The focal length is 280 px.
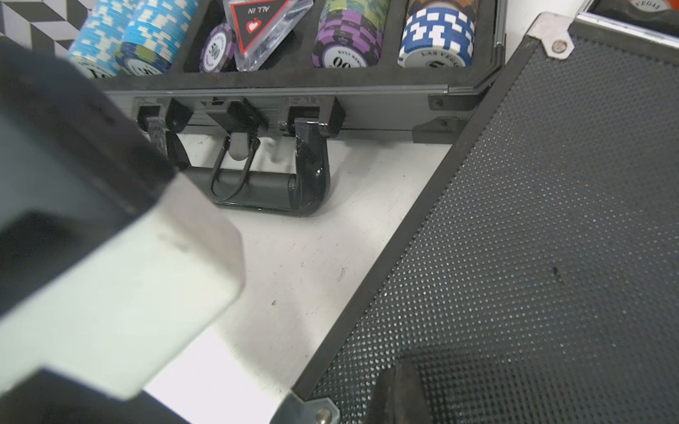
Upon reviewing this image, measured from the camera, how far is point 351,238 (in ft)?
0.657

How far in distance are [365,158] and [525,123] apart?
12.1 cm

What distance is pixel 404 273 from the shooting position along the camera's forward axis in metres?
0.109

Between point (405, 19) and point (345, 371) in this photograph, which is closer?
point (345, 371)

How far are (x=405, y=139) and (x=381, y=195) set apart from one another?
0.137ft

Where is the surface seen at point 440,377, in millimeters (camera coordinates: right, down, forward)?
(35, 53, 91)

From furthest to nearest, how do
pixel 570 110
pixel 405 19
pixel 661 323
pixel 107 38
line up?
pixel 107 38, pixel 405 19, pixel 570 110, pixel 661 323

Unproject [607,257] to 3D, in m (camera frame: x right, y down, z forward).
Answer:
(0.089, 0.014, 0.083)

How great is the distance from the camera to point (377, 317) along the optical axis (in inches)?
4.23

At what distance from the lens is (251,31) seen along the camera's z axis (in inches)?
9.38

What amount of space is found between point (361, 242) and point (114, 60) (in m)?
0.276

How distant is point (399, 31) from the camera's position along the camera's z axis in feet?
0.581

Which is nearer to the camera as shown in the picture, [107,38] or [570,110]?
[570,110]

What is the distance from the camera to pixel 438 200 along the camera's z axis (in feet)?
0.375

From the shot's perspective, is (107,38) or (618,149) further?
(107,38)

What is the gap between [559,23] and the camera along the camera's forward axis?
120 mm

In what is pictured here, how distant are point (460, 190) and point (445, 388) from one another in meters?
0.069

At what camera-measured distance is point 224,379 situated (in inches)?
7.92

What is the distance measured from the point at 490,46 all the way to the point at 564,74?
0.172 feet

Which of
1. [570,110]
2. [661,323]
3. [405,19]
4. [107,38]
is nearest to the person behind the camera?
[661,323]

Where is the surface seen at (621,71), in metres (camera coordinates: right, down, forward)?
(0.113, -0.053, 0.101)

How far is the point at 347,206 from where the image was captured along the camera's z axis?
0.688ft

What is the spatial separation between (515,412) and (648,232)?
0.071 m
